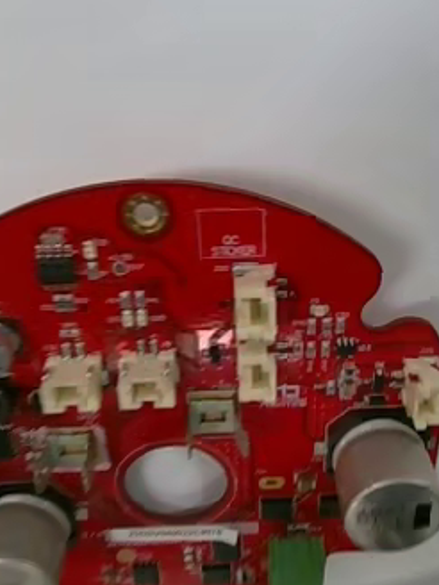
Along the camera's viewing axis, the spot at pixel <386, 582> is 140 millimetres out.
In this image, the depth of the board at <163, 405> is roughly 108 millimetres.
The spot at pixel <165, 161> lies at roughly 113 millimetres from the camera.
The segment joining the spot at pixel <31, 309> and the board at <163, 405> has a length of 24 millimetres.
